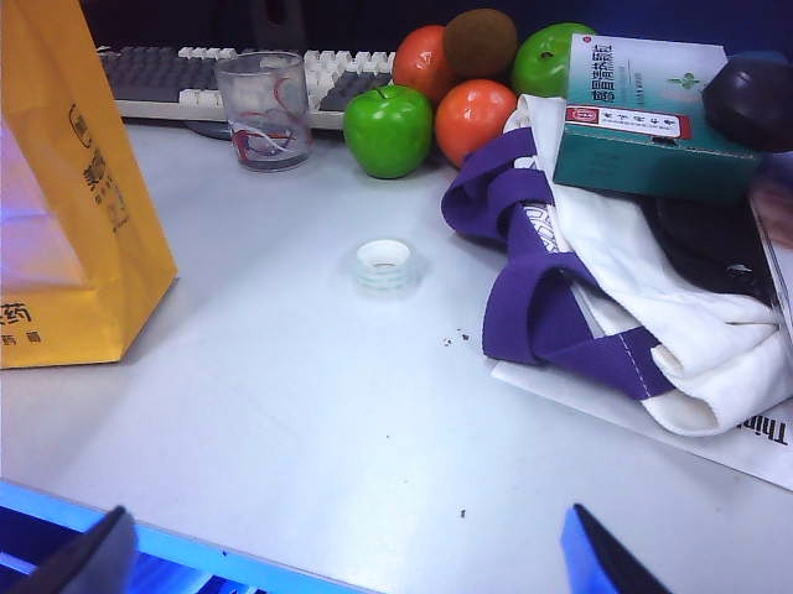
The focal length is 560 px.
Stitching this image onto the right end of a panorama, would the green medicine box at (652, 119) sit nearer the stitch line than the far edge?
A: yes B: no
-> B: no
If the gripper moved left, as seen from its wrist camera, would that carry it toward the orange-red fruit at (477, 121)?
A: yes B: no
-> B: no
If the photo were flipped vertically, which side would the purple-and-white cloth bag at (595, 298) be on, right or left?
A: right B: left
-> A: right
